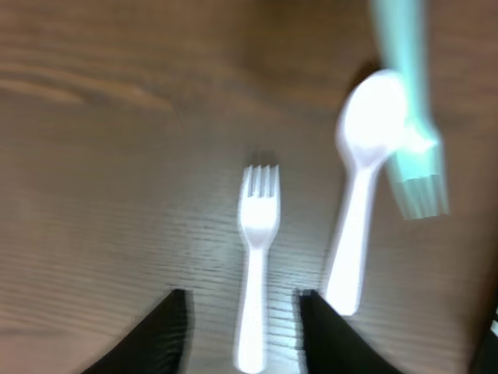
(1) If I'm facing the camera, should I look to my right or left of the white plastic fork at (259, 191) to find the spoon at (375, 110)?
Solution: Left
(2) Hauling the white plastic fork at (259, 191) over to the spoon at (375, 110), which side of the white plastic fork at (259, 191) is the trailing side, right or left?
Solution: Left
